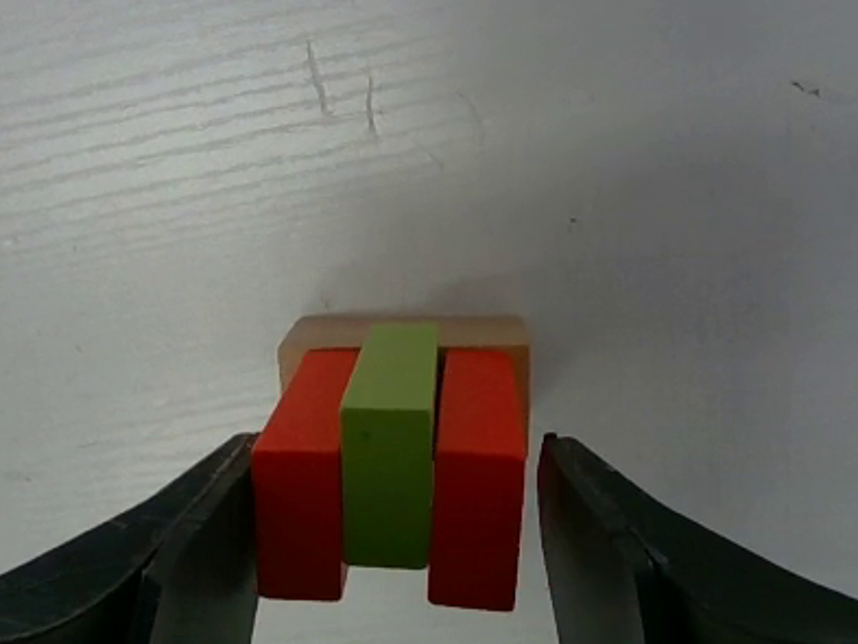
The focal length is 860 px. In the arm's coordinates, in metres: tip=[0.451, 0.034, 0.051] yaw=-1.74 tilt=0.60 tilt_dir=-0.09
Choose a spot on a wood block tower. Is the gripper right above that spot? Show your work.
Wood block tower: pixel (474, 481)
Spot straight below the gripper: (400, 455)
Offset right in the image ≈ 0.012 m
Offset up in the image ≈ 0.007 m, after correcting for the viewing angle (in raw pixels, the point is below the landing spot)
Image right, in the arm's axes = (cos(yaw), sin(yaw)) = (cos(-1.74), sin(-1.74)) = (-0.168, -0.986)
Image up, in the arm's axes = (-sin(yaw), cos(yaw)) = (0.986, -0.168)
Move = offset right × image right + offset up × image up = 0.012 × (-0.168, -0.986) + 0.007 × (0.986, -0.168) = (0.005, -0.013) m
Target = tip + move = (0.451, 0.034) + (0.005, -0.013) = (0.456, 0.021) m
Distance to move = √(0.005² + (-0.013)²) = 0.014 m
Lined up (within 0.02 m)? 0.014 < 0.02, so yes
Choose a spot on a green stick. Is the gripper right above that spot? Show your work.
Green stick: pixel (391, 437)
Spot straight below the gripper: (400, 455)
Offset right in the image ≈ 0.001 m
Offset up in the image ≈ 0.013 m
Image right, in the arm's axes = (cos(yaw), sin(yaw)) = (cos(-1.74), sin(-1.74)) = (-0.168, -0.986)
Image up, in the arm's axes = (-sin(yaw), cos(yaw)) = (0.986, -0.168)
Move = offset right × image right + offset up × image up = 0.001 × (-0.168, -0.986) + 0.013 × (0.986, -0.168) = (0.013, -0.003) m
Target = tip + move = (0.451, 0.034) + (0.013, -0.003) = (0.464, 0.031) m
Distance to move = √(0.013² + (-0.003)²) = 0.013 m
Lined up (within 0.02 m)? 0.013 < 0.02, so yes
